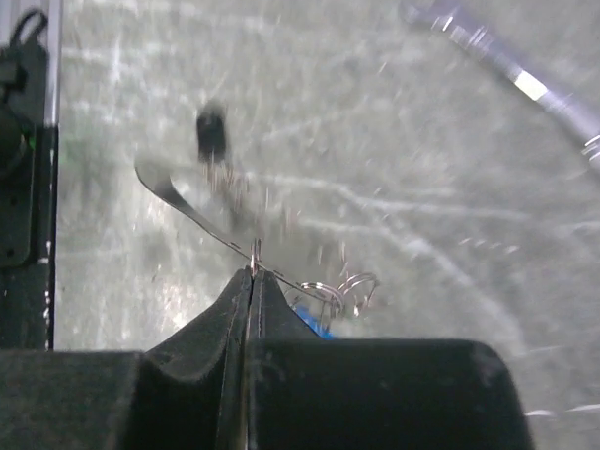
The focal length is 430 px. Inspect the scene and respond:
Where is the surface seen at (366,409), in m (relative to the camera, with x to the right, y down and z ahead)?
(0.005, 0.013, 0.031)

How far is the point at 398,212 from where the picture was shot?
11.93 inches

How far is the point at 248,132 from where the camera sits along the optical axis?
1.075 feet

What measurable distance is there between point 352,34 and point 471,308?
0.227 m

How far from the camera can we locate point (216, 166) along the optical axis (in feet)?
1.056

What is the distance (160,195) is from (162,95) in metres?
0.088

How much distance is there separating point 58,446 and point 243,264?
0.273m

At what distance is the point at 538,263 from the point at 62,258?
1.096 ft

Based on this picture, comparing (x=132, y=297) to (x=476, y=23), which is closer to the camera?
(x=132, y=297)

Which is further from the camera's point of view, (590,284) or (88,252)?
(88,252)

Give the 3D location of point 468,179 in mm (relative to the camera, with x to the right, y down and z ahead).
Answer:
(117, -32, 307)

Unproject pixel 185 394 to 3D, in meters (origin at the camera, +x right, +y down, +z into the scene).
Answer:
(-0.012, 0.018, 0.044)

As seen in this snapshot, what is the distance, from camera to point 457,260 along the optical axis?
0.292 metres

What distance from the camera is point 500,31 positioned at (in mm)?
338

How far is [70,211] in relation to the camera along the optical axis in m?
0.319

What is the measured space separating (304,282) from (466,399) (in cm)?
26.3

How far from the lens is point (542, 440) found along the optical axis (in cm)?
26.0

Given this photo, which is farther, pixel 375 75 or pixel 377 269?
pixel 375 75

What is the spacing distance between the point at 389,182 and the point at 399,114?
0.054 m

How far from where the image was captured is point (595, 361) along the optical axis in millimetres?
270

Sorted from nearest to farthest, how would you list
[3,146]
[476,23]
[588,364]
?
[588,364], [3,146], [476,23]

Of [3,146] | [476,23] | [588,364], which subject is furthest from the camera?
[476,23]

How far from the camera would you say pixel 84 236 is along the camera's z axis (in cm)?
31.3
